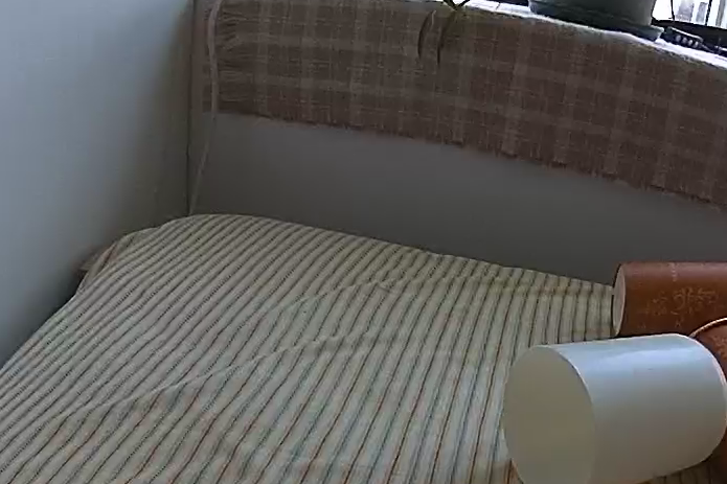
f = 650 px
Prompt: Give the depth of the white cup relative to the camera. Measure in cm. Digits only.
Response: 25.5

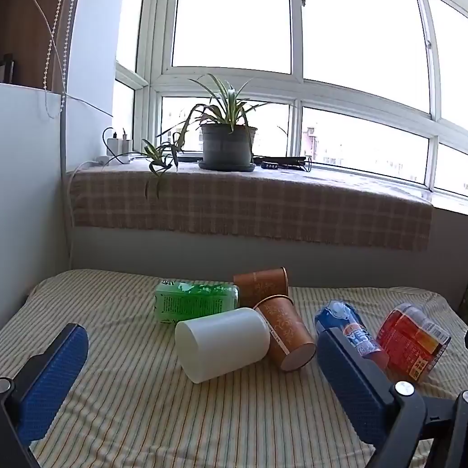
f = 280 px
Prompt: Give the depth of the potted plant at x=227, y=137 relative to the camera. Measure in cm. Digits only.
Response: 62.8

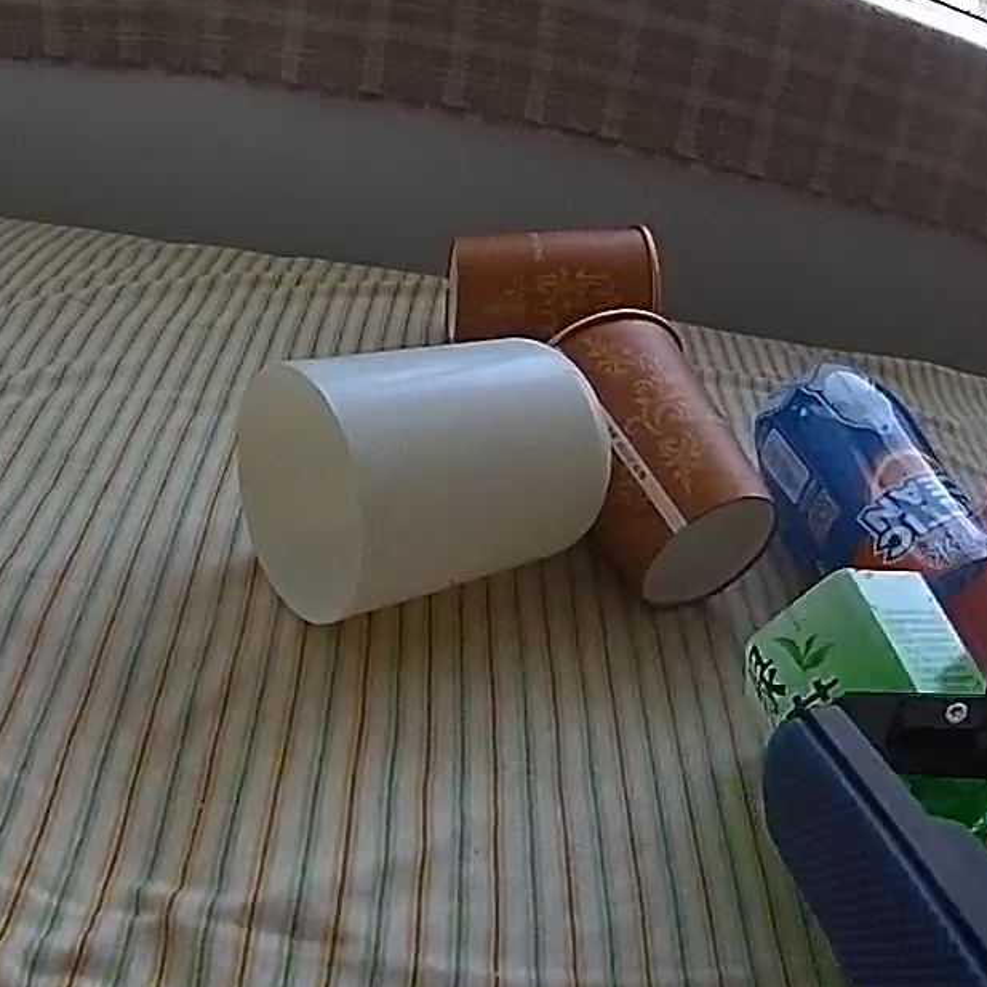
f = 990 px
Prompt: Give the depth of the white cup at x=394, y=475 relative to the camera. Measure in cm. Digits only.
Response: 24.8

